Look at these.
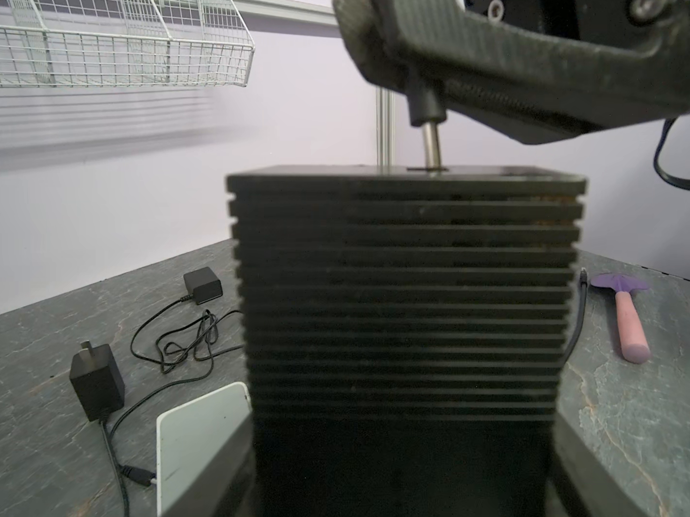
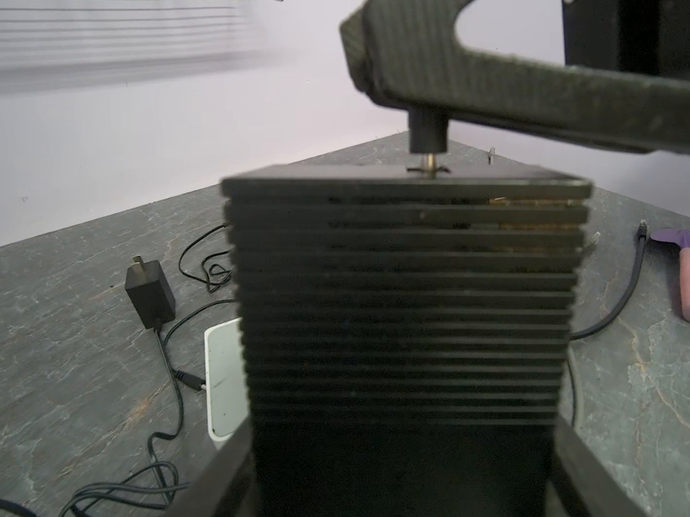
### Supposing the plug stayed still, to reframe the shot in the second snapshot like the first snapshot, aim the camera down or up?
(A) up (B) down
(A)

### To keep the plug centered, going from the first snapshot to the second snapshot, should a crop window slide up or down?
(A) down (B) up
(B)

